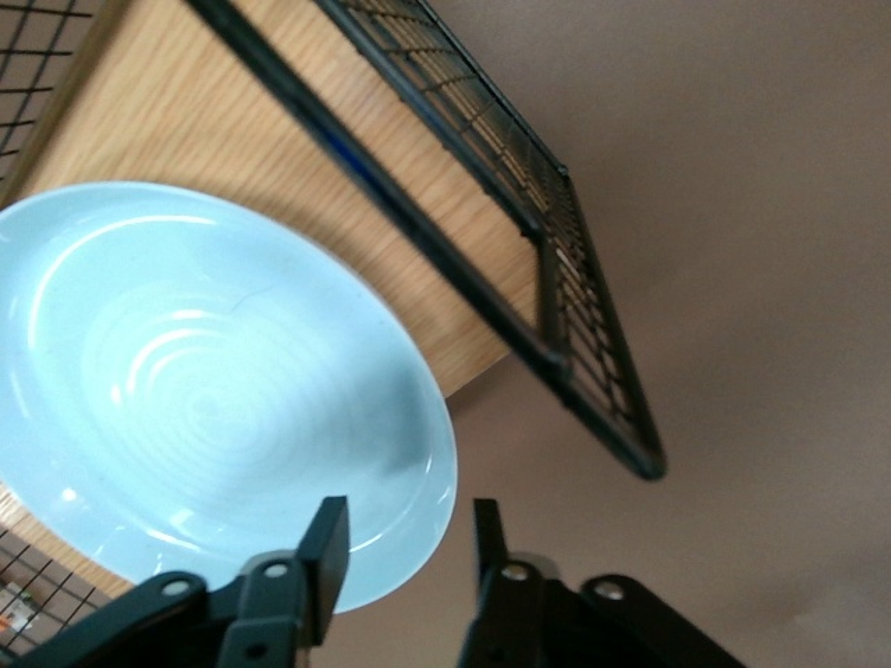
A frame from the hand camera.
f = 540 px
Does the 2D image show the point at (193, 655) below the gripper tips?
Yes.
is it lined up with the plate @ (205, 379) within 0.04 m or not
no
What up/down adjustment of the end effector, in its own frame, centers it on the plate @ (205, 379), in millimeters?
Up: 40 mm.
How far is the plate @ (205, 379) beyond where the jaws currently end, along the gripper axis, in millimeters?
Approx. 40 mm.
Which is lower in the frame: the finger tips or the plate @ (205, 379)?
The finger tips.
